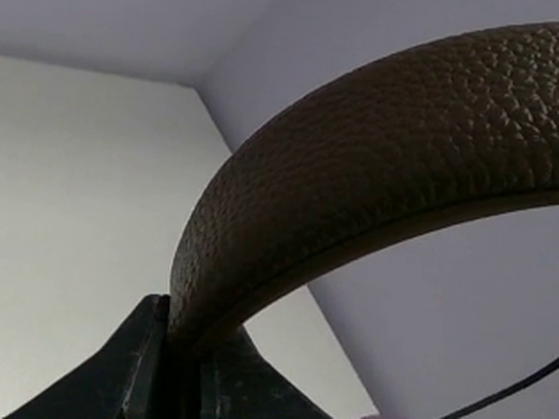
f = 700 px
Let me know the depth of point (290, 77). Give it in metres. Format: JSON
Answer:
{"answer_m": 0.969}
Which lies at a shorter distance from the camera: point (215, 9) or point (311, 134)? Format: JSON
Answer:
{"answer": "point (311, 134)"}
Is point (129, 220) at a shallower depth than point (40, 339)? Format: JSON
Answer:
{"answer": false}
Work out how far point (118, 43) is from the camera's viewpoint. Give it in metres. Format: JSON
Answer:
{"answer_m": 0.873}
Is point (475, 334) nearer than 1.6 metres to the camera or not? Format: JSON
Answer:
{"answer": true}
